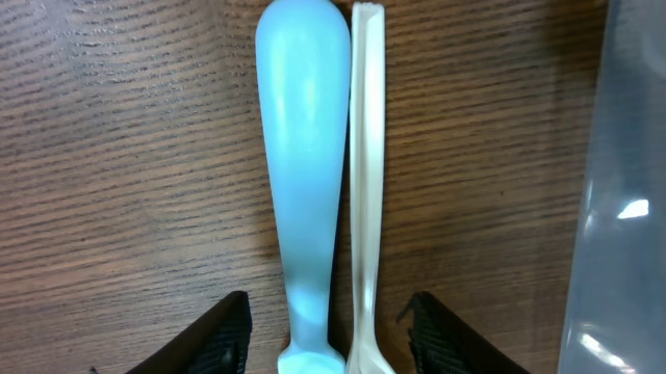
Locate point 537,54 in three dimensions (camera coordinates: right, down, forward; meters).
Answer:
(0.052, -0.034, 0.085)

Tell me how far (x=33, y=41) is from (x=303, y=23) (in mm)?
66

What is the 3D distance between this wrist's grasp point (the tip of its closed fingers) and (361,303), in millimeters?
19

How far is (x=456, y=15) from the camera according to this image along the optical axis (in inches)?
3.17

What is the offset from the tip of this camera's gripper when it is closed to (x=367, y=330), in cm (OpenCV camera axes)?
(1.3, 1.5, 1.9)

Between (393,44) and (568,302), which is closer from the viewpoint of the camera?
(393,44)

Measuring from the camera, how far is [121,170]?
9.5cm

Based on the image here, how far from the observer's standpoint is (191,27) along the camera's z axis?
8.0 cm

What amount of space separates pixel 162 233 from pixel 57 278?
4.1 centimetres

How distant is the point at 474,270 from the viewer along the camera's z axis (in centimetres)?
11.3

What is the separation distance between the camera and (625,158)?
0.097 metres

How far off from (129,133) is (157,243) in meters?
0.035

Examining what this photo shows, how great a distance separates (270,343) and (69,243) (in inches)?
2.92

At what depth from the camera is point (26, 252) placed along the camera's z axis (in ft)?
0.345

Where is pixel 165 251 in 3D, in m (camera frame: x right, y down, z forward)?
(-0.053, 0.020, 0.106)

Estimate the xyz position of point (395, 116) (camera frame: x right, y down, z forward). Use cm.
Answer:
(1.7, -1.9, 9.0)

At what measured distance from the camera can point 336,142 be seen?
8.5 centimetres

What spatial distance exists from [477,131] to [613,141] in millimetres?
40

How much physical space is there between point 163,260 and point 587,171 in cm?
13.2

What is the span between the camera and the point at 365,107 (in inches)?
3.34

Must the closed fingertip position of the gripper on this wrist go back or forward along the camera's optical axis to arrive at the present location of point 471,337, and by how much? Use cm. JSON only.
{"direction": "back", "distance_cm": 2.9}

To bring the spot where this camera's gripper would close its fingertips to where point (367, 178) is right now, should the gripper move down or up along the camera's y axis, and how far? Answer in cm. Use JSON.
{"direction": "up", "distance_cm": 3.6}

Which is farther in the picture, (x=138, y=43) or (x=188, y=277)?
(x=188, y=277)

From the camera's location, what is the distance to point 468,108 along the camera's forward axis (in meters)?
0.090
